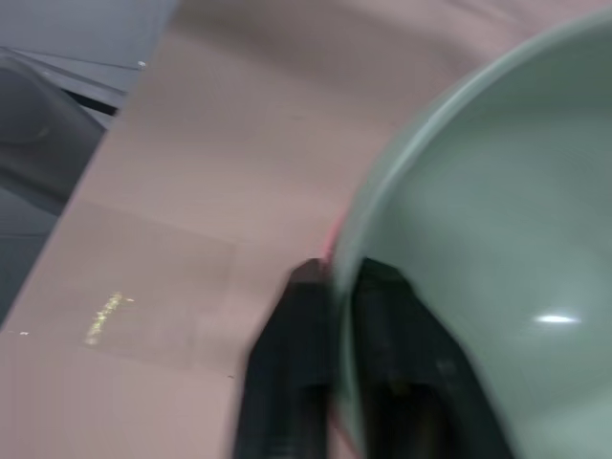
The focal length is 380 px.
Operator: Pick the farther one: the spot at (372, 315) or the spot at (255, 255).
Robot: the spot at (255, 255)
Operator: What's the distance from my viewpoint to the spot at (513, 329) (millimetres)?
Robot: about 125 millimetres
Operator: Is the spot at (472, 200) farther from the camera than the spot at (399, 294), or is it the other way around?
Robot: the spot at (472, 200)
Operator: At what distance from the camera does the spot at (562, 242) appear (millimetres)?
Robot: about 119 millimetres
